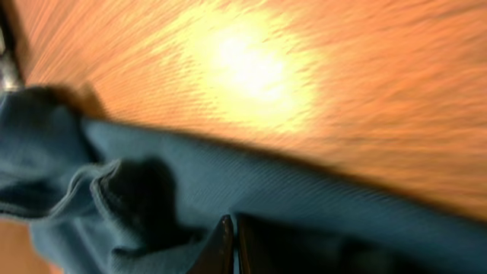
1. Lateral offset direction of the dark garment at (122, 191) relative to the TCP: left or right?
Easy: left.
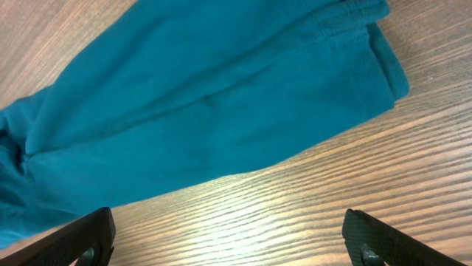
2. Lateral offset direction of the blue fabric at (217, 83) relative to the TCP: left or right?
Easy: left.
